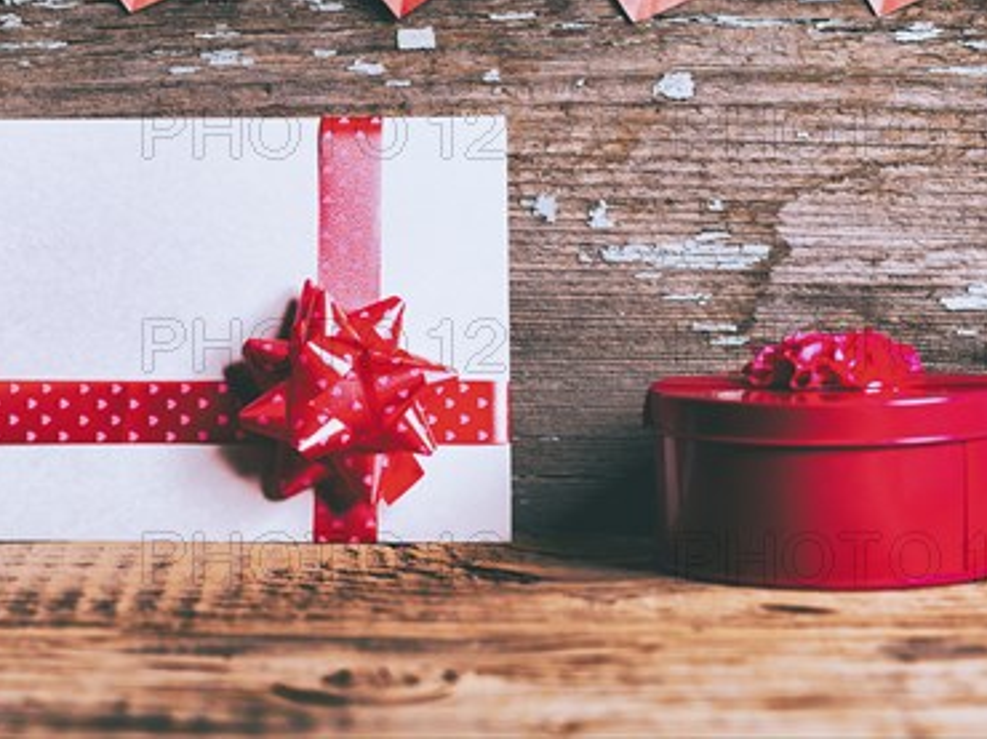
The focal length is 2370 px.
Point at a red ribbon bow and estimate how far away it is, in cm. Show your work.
Pixel: (342, 401)
Edges: (316, 284), (361, 502)
Size in pixels = √((361 − 316)² + (502 − 284)²) = 223 px
Physical size ≈ 6.0 cm
Depth = focal length × physical size ÷ size in pixels = 2370 × 6.0 ÷ 223 = 63.8 cm
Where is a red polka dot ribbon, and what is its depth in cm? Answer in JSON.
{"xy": [302, 380], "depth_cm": 63.3}
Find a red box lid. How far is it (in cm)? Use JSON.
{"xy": [836, 412], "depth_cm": 58.2}
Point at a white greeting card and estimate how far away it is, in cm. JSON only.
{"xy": [164, 316], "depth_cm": 65.9}
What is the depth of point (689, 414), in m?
0.60
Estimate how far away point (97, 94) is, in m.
0.68
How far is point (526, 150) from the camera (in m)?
0.67
